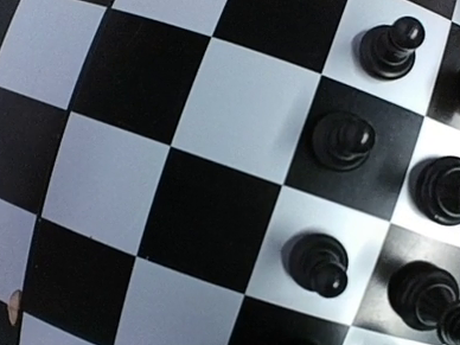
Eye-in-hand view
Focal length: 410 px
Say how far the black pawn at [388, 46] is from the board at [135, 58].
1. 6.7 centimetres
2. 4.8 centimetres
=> 1. 6.7 centimetres
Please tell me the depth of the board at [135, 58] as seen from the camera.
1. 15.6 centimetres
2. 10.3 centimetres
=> 2. 10.3 centimetres
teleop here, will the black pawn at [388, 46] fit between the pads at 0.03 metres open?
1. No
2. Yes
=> 2. Yes
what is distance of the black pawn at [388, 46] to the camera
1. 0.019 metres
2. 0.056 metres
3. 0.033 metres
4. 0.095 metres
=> 4. 0.095 metres
